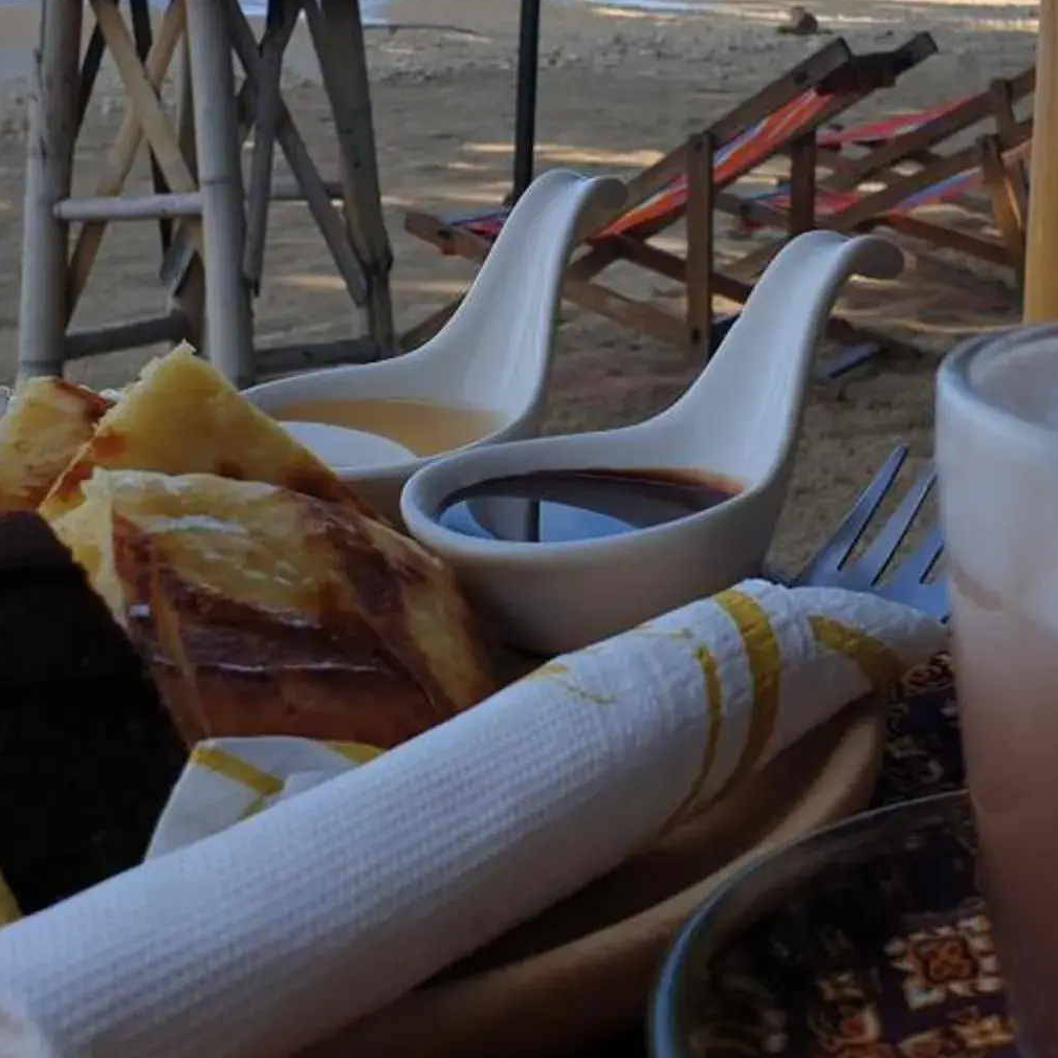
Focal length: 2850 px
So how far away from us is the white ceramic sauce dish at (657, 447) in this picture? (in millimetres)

About 521 millimetres.

